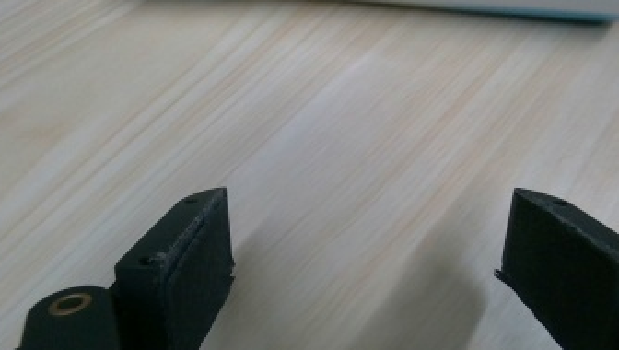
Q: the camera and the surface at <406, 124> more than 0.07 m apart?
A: yes
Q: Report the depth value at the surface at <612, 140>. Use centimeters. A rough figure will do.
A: 13 cm.
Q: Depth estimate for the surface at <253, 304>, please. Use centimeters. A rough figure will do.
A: I'd say 11 cm.
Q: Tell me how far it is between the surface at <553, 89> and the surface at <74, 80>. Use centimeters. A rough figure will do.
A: Somewhere around 16 cm.
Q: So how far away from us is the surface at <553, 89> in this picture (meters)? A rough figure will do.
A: Depth: 0.14 m.
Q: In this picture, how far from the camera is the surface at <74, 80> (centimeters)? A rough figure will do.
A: About 14 cm from the camera.
